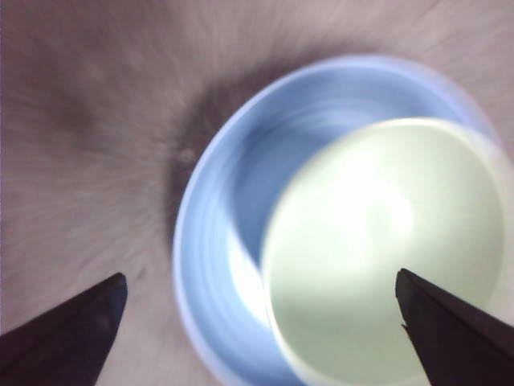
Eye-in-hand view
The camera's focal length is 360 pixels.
Query: In the approach direction, what's the distance between the fingertips and the plate located at column 213, row 241? Roughly is fine.
Result: 7 cm.
Query: In the approach direction, what's the distance between the fingertips and the bowl located at column 377, row 249? Roughly is fine.
Result: 10 cm.
Query: The plate located at column 213, row 241 left of the gripper?
Result: Yes.
Query: lateral delta fingertips to the bowl located at column 377, row 249
Roughly is fine.
Result: Right: 7 cm.
